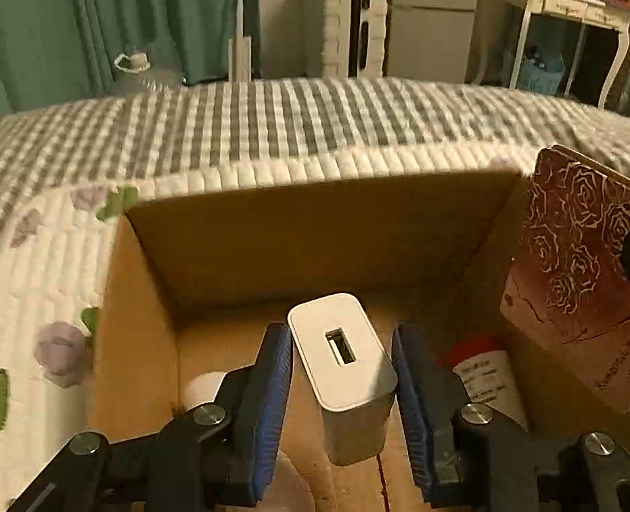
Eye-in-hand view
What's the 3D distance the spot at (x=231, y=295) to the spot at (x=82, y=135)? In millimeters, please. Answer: 277mm
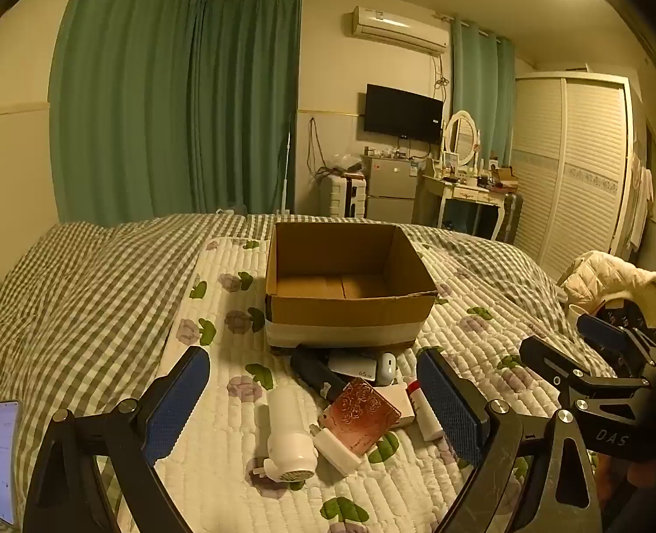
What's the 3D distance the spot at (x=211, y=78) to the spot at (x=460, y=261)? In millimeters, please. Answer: 2371mm
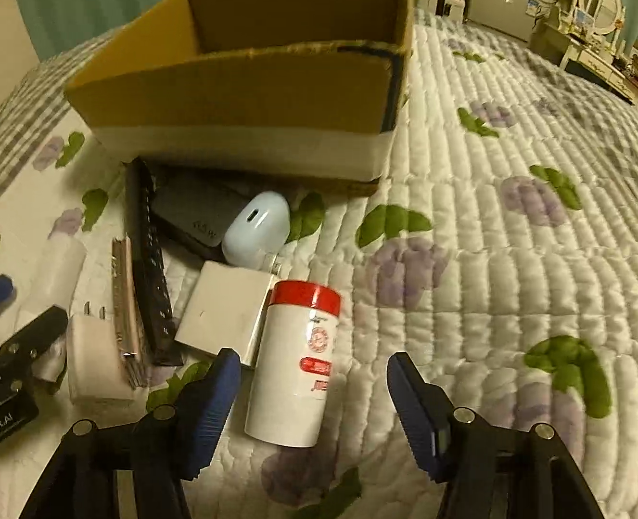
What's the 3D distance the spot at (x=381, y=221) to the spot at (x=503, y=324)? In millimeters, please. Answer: 95mm
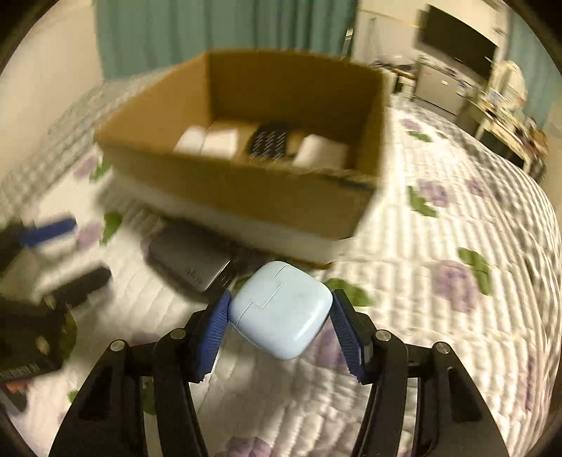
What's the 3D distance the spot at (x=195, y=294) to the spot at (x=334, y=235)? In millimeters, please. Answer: 119mm
